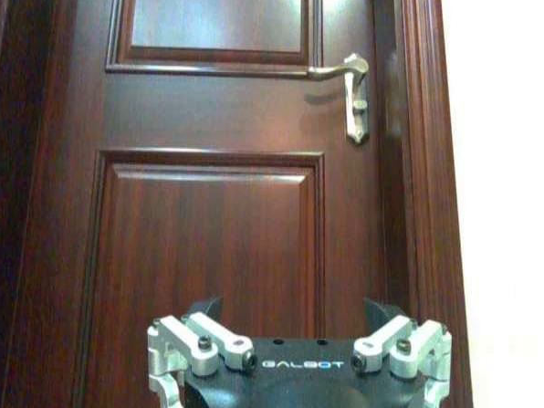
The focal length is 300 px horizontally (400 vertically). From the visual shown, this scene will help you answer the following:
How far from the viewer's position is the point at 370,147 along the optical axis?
0.60 meters

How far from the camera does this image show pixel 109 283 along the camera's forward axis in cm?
55.9

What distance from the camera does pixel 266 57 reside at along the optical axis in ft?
2.08

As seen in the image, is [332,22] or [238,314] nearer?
[238,314]

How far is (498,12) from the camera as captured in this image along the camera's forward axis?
543mm

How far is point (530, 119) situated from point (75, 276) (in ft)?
2.77

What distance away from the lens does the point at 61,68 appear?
61.6cm

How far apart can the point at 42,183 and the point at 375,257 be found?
25.45 inches

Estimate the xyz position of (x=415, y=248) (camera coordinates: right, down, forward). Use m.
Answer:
(0.232, 0.054, 0.476)

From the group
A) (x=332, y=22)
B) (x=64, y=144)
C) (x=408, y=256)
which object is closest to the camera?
(x=408, y=256)

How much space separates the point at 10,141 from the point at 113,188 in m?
0.17

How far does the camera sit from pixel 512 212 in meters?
0.49

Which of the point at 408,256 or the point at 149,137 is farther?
the point at 149,137

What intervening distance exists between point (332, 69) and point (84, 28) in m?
0.52

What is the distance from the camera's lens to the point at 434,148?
0.49 m

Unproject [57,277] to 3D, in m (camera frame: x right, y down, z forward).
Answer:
(-0.394, 0.102, 0.554)

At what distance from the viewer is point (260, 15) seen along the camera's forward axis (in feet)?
2.13

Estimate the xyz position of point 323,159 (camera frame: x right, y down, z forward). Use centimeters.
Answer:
(10.4, -6.7, 59.9)

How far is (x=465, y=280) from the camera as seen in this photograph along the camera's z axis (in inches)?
18.63

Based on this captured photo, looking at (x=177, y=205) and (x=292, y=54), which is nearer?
(x=177, y=205)

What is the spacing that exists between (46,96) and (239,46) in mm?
389

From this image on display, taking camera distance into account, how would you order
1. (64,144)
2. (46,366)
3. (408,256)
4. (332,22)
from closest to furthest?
(408,256) < (46,366) < (64,144) < (332,22)

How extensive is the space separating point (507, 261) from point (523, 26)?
330 mm
